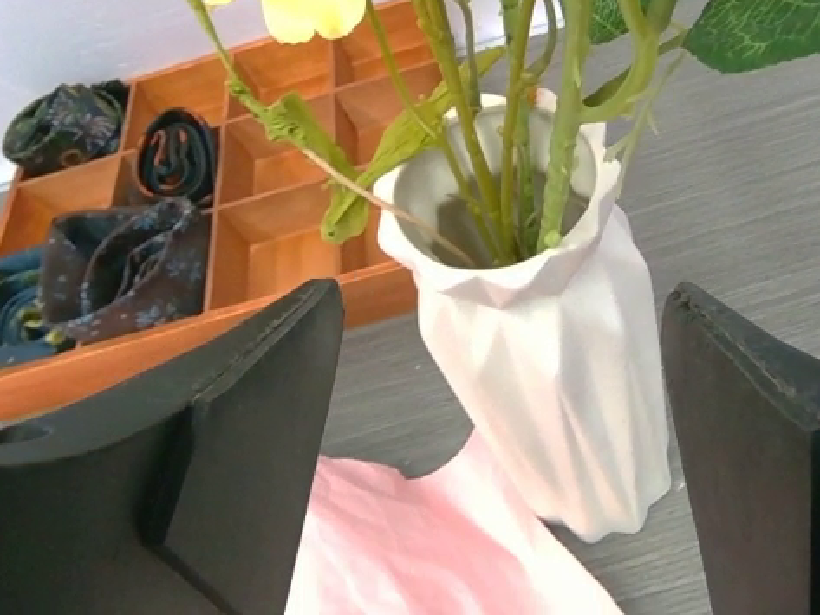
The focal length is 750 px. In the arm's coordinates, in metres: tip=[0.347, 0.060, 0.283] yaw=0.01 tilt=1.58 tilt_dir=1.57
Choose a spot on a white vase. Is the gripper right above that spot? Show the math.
White vase: pixel (538, 328)
Going straight down, the gripper lands at: (634, 607)
Offset right in the image: about -0.003 m
Offset up in the image: about 0.028 m
Image right, in the arm's axes = (cos(yaw), sin(yaw)) = (cos(0.01), sin(0.01)) = (1.000, 0.010)
Image up, in the arm's axes = (-sin(yaw), cos(yaw)) = (-0.010, 1.000)
Move = offset right * image right + offset up * image up = -0.003 * (1.000, 0.010) + 0.028 * (-0.010, 1.000) = (-0.003, 0.028) m
Target = tip + move = (0.347, 0.060) + (-0.003, 0.028) = (0.344, 0.088) m
Length of the move = sqrt((-0.003)^2 + 0.028^2) = 0.028 m
Lined up (within 0.02 m)? 0.028 >= 0.02, so no
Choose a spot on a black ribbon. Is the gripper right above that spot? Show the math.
Black ribbon: pixel (181, 148)
Going straight down, the gripper lands at: (634, 607)
Offset right in the image: about -0.268 m
Offset up in the image: about 0.281 m
Image right, in the arm's axes = (cos(yaw), sin(yaw)) = (cos(0.01), sin(0.01)) = (1.000, 0.010)
Image up, in the arm's axes = (-sin(yaw), cos(yaw)) = (-0.010, 1.000)
Move = offset right * image right + offset up * image up = -0.268 * (1.000, 0.010) + 0.281 * (-0.010, 1.000) = (-0.271, 0.278) m
Target = tip + move = (0.347, 0.060) + (-0.271, 0.278) = (0.076, 0.338) m
Length of the move = sqrt((-0.271)^2 + 0.278^2) = 0.388 m
Lined up (within 0.02 m)? 0.388 >= 0.02, so no
